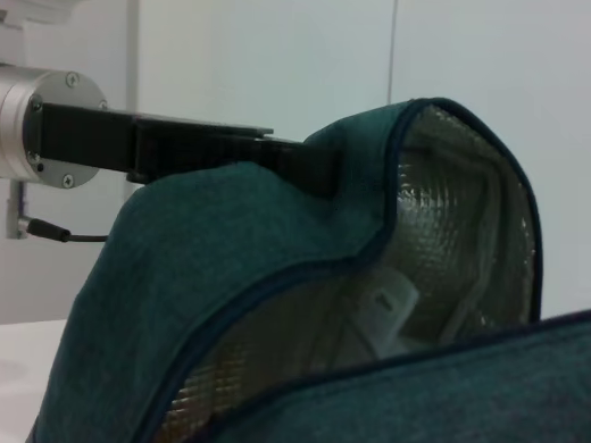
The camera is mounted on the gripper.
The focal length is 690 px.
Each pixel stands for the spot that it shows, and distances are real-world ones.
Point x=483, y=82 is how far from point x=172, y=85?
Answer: approximately 551 mm
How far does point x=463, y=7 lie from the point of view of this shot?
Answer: approximately 514 mm
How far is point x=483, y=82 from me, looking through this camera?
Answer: approximately 503 mm
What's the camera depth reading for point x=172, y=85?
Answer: approximately 952 mm
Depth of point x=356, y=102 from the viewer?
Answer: approximately 629 mm
